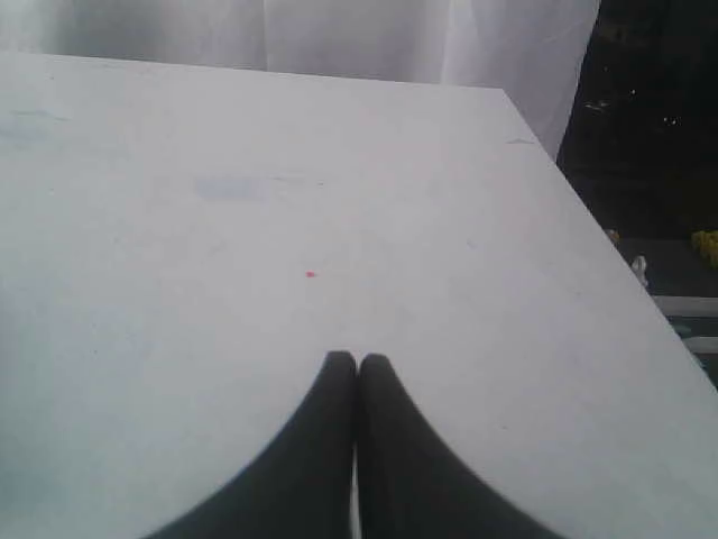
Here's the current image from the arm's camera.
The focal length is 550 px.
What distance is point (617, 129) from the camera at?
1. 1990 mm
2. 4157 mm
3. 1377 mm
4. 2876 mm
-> 1.
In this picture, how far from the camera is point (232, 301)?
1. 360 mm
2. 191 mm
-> 1.
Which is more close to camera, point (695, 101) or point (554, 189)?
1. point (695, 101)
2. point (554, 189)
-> 2.
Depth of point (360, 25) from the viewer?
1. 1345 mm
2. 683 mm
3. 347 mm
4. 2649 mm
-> 2.
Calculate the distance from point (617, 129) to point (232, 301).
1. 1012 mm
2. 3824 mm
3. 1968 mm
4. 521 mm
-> 3.
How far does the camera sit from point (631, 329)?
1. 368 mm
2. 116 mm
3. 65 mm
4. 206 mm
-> 1.
